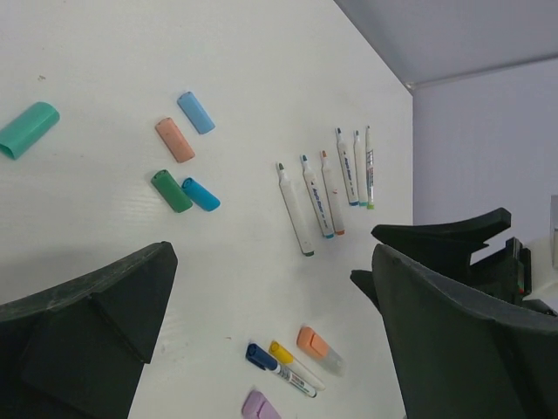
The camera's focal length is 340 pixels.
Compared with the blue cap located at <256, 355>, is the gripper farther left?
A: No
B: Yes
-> A
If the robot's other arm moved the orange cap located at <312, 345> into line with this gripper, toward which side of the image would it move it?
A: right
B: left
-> B
